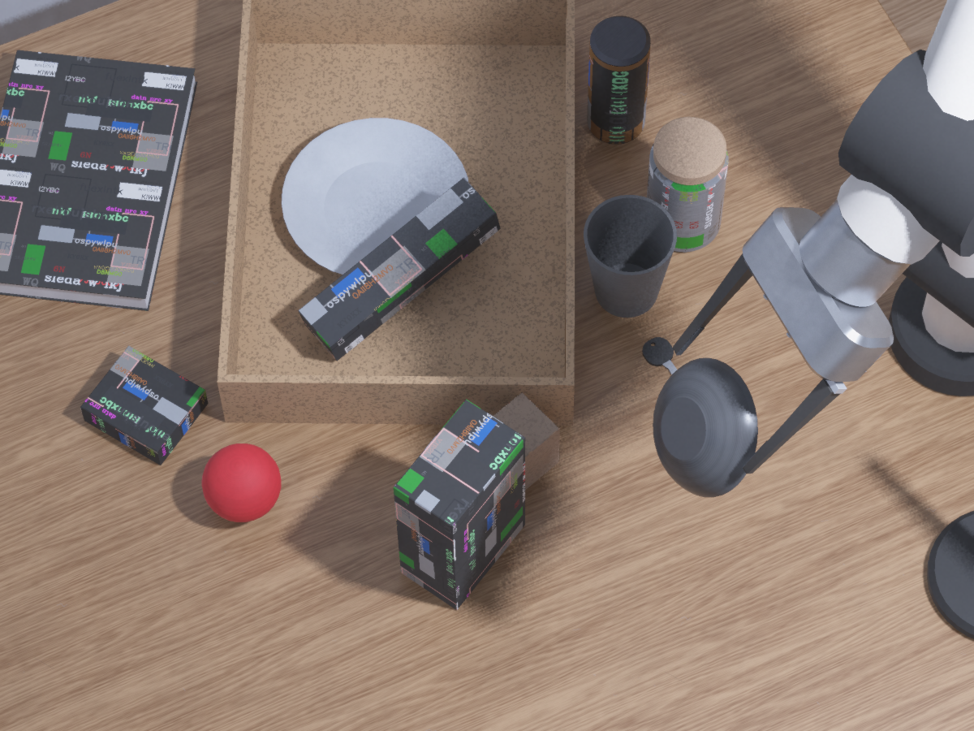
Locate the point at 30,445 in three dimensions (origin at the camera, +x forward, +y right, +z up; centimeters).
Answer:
(244.9, -39.3, -6.9)

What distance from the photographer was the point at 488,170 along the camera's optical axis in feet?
8.437

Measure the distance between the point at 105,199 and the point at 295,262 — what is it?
0.591ft

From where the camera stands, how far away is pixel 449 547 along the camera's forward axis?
226.7 centimetres

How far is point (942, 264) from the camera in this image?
2.344 meters

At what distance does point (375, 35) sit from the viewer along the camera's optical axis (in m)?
2.625

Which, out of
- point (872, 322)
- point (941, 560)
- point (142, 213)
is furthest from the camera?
point (142, 213)

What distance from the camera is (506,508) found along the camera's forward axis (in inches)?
91.72

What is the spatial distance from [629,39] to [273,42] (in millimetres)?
359

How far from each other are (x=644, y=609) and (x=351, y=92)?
57.4 centimetres

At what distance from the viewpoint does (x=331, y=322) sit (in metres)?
2.444

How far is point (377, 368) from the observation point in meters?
2.477

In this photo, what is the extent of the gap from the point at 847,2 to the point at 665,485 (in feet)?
1.747

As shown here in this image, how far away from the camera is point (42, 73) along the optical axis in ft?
8.538

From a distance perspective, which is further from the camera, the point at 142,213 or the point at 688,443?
the point at 142,213

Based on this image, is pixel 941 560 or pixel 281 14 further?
pixel 281 14

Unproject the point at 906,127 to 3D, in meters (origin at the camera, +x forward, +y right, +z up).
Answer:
(1.839, 0.271, 0.153)

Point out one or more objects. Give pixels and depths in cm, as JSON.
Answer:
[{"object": "can", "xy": [618, 80], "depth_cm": 249.0}]
